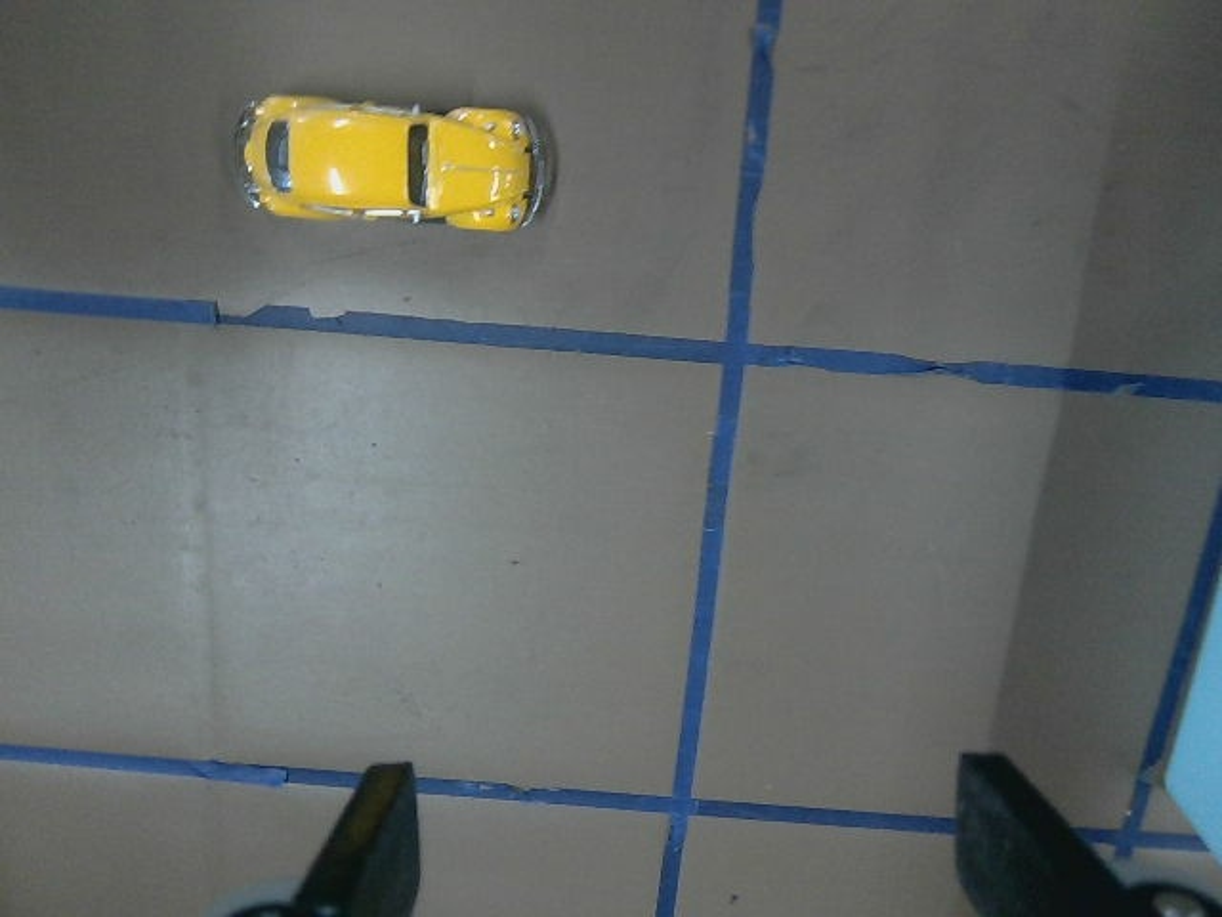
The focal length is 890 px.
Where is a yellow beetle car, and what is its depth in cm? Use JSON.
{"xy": [316, 157], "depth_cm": 34.3}
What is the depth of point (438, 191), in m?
0.35
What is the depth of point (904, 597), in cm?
43.1
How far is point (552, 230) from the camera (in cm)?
38.7
